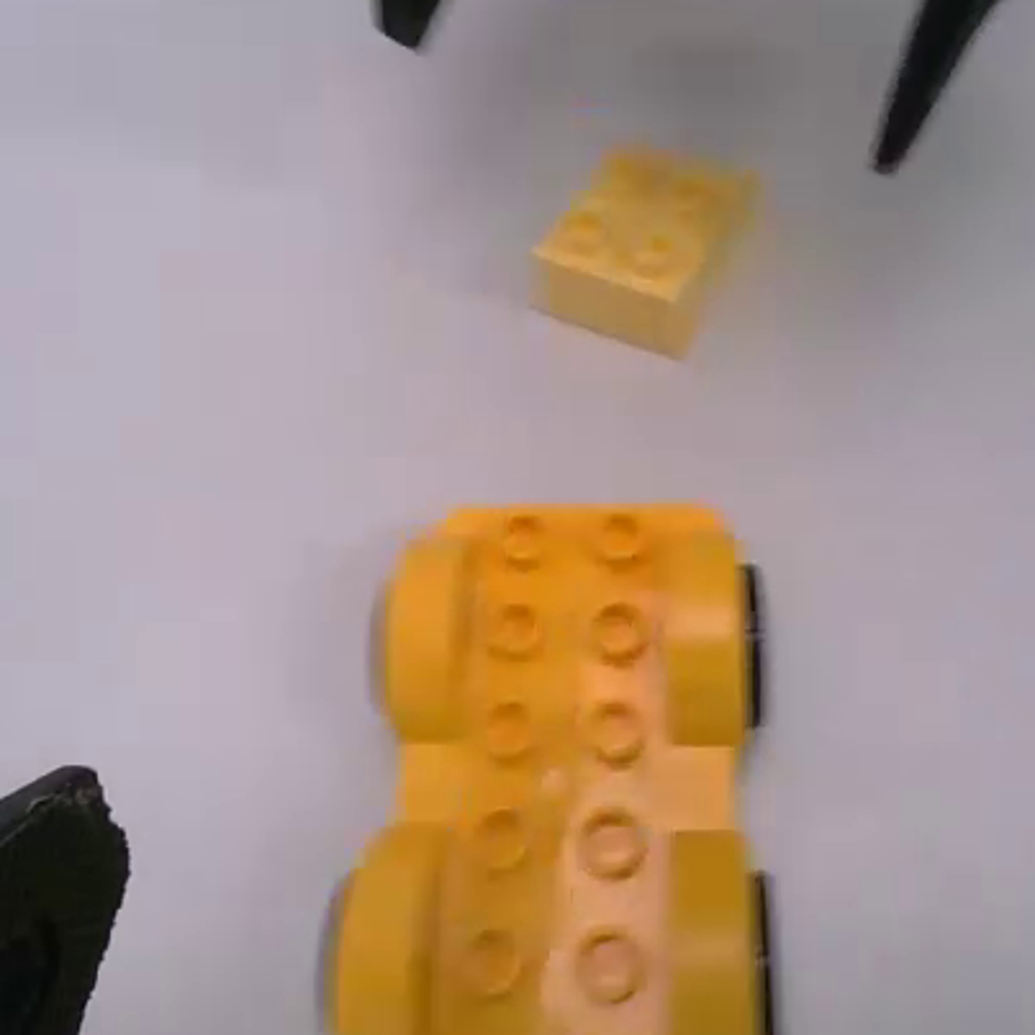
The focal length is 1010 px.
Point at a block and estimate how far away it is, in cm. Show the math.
Position in the image: (630, 263)
Edges: (597, 330), (677, 158)
Size in pixels = sqrt((677 - 597)**2 + (330 - 158)**2) = 190 px
Physical size ~ 4.0 cm
Depth = focal length * physical size / size in pixels = 1010 * 4.0 / 190 = 21.3 cm
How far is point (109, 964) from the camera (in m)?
0.163
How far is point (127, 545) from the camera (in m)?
0.203
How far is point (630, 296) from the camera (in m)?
0.201
